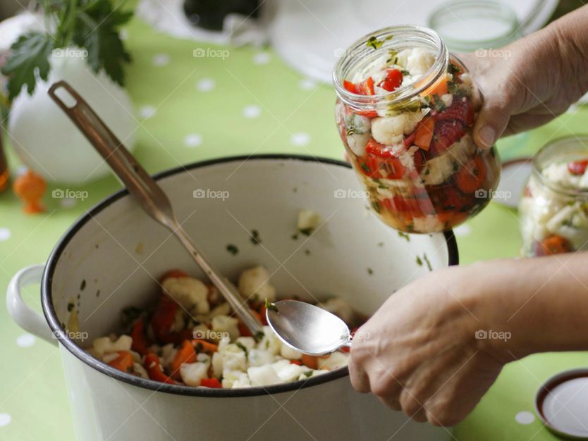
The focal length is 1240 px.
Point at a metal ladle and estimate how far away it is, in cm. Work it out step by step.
Location: (144, 191)
Edges: (55, 83), (260, 330)
Size in pixels = √((260 − 55)² + (330 − 83)²) = 321 px
True size ≈ 22.6 cm
Distance from the camera = focal length × true size ÷ size in pixels = 1240 × 22.6 ÷ 321 = 87.3 cm
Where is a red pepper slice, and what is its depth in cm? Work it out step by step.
Location: (164, 318)
Edges: (161, 342), (166, 294)
Size in pixels = √((166 − 161)² + (342 − 294)²) = 48 px
True size ≈ 3.4 cm
Distance from the camera = focal length × true size ÷ size in pixels = 1240 × 3.4 ÷ 48 = 87.8 cm
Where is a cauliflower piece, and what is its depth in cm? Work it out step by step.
Location: (395, 127)
Edges: (373, 135), (422, 116)
Size in pixels = √((422 − 373)² + (135 − 116)²) = 53 px
True size ≈ 3.2 cm
Distance from the camera = focal length × true size ÷ size in pixels = 1240 × 3.2 ÷ 53 = 74.9 cm
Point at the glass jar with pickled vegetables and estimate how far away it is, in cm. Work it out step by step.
Location: (412, 129)
Edges: (377, 31), (449, 228)
Size in pixels = √((449 − 377)² + (228 − 31)²) = 210 px
True size ≈ 12.9 cm
Distance from the camera = focal length × true size ÷ size in pixels = 1240 × 12.9 ÷ 210 = 76.2 cm
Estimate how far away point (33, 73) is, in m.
1.03
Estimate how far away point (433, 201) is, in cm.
77.6
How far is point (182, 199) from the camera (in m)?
0.89
